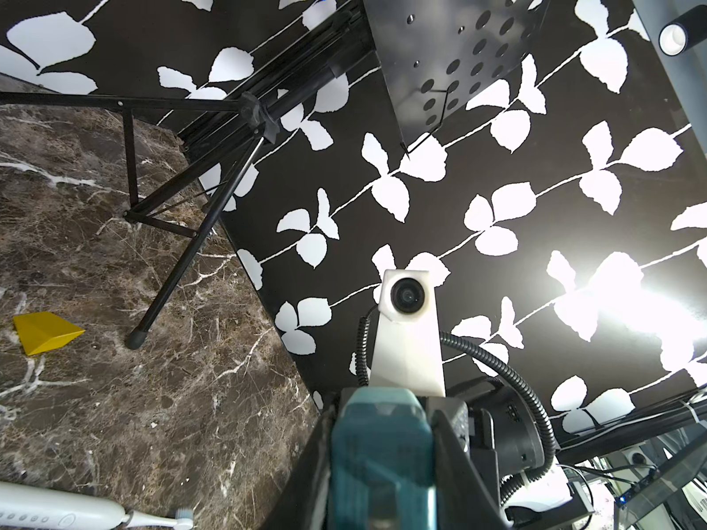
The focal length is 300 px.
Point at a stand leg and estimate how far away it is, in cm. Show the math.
Position in the image: (136, 337)
Edges: (130, 348), (260, 135)
Size in the image = √((260 - 130)² + (348 - 135)²) = 250 px
Real size ≈ 30.9 cm
Distance from the camera = focal length · real size / size in the image = 300 · 30.9 / 250 = 37.1 cm
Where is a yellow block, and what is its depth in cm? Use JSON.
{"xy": [44, 332], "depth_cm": 29.6}
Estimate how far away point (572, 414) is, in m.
0.674
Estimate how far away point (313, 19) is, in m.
0.616
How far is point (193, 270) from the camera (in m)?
0.545
